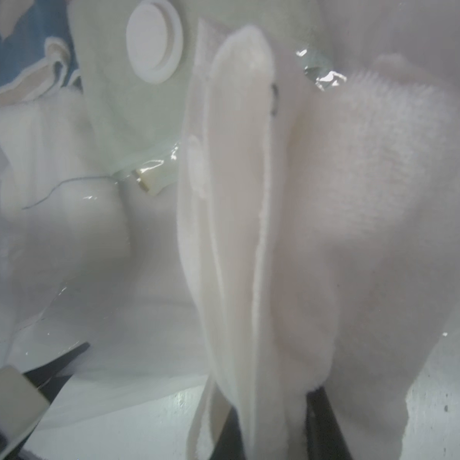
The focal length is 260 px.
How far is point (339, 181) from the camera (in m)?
0.071
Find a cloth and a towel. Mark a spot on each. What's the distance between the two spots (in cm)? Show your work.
Cloth: pixel (61, 202), depth: about 26.5 cm
Towel: pixel (339, 189), depth: about 7.1 cm
Offset across the image: about 22.4 cm
Depth offset = 26.5 - 7.1 = 19.4 cm
Straight-line distance = sqrt(offset across the image^2 + depth offset^2) = sqrt(22.4^2 + 19.4^2) = 29.6 cm
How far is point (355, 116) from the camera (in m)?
0.071
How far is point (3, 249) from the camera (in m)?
0.328
